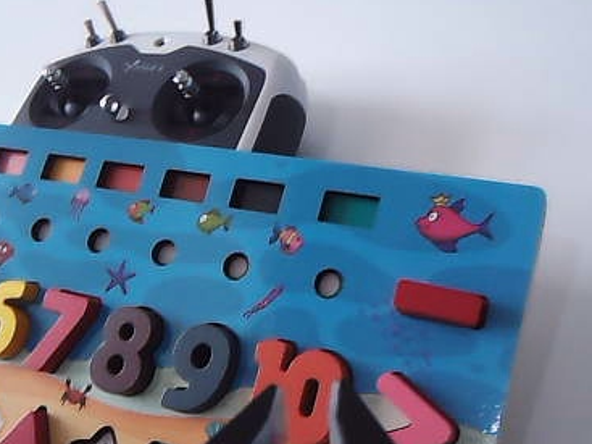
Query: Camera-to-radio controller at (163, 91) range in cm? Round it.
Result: 39
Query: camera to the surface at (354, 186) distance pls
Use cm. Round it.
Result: 31
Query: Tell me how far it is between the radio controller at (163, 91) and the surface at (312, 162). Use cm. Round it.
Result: 11
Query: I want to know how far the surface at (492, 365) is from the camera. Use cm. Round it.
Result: 25
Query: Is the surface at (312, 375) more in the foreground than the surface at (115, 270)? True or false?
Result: True
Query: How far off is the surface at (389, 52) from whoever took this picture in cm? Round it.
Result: 44
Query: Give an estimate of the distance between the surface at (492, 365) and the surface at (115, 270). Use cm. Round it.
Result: 18
